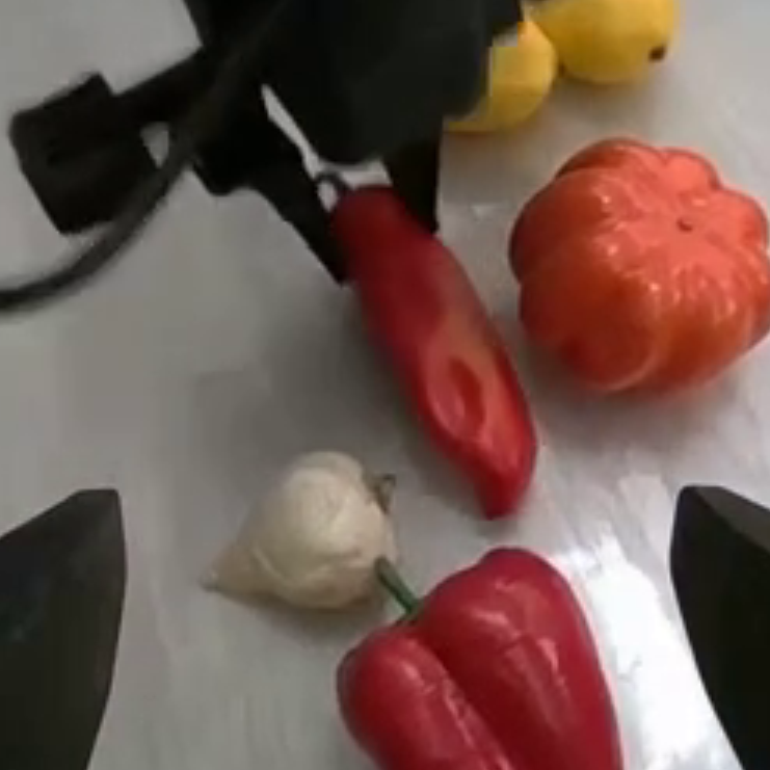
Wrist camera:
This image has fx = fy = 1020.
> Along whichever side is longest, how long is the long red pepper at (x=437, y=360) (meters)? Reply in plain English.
The longest side of the long red pepper at (x=437, y=360) is approximately 0.112 m.
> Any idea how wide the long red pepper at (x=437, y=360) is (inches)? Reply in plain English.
The span of the long red pepper at (x=437, y=360) from edge to edge is 1.3 in.
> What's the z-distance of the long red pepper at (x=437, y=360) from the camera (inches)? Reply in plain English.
Looking through the camera, the long red pepper at (x=437, y=360) is about 12.5 in away.
